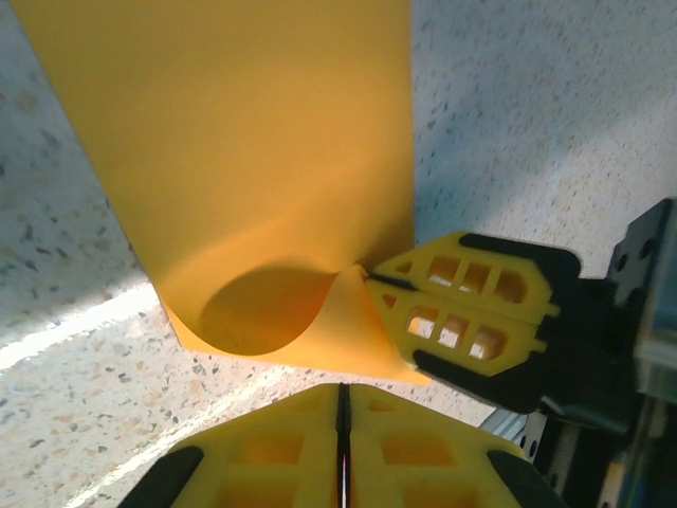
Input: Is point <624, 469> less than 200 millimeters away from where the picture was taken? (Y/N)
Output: Y.
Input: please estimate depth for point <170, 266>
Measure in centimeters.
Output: 11.1 centimeters.
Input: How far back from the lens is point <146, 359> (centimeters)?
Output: 11.6 centimeters.
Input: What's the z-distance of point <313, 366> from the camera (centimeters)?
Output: 15.0 centimeters.
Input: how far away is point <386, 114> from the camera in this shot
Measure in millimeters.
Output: 142 millimeters.
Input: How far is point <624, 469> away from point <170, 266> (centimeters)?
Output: 13.3 centimeters.
